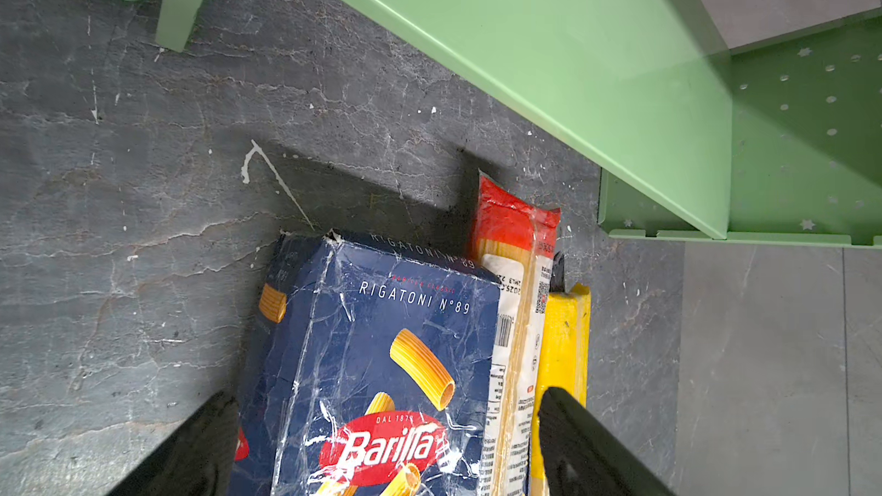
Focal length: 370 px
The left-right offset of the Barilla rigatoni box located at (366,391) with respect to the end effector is 11 millimetres to the left.
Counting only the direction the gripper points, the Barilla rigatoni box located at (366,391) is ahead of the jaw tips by 73 millimetres.
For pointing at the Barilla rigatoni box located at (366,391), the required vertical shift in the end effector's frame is down.
